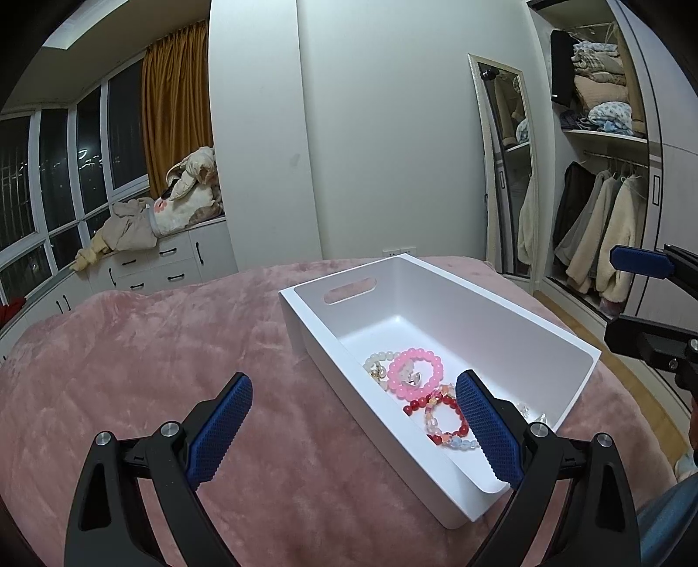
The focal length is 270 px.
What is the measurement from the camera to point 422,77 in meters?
0.877

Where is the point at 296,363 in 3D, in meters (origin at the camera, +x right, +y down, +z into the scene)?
(-0.069, 0.078, 0.328)

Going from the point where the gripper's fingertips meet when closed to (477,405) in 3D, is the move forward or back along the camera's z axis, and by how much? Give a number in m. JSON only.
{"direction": "back", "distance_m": 0.043}

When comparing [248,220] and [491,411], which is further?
[248,220]

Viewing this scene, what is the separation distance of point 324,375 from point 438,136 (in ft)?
3.960

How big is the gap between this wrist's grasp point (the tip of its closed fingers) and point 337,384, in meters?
0.132

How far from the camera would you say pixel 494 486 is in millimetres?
164

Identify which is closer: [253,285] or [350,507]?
[350,507]

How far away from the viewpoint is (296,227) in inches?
41.35

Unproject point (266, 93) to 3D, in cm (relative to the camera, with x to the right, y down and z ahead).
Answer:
(-32.6, -79.7, 76.1)

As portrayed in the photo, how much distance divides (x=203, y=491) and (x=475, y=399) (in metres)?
0.260

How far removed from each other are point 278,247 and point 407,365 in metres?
0.910

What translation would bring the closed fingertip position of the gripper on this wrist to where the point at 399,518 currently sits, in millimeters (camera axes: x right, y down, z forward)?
(38, 135, 25)

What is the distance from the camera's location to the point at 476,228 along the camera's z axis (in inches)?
50.21

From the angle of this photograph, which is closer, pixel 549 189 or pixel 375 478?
pixel 375 478

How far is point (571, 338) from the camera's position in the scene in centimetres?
17.2

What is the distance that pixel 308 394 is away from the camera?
0.285 metres

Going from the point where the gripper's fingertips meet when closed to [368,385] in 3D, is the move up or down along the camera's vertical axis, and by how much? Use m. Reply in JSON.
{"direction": "down", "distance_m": 0.020}

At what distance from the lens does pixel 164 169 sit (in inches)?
55.25

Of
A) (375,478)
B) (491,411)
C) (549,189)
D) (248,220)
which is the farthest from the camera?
(549,189)

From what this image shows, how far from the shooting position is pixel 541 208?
4.182ft

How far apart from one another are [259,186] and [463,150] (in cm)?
95.9

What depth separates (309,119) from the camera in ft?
3.075

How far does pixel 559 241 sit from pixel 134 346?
6.470 feet

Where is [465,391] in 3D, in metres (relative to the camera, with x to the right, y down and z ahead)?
(0.048, 0.038, 0.100)

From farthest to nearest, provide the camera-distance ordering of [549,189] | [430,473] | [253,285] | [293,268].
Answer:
[549,189] > [293,268] > [253,285] > [430,473]

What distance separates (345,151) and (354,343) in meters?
0.971
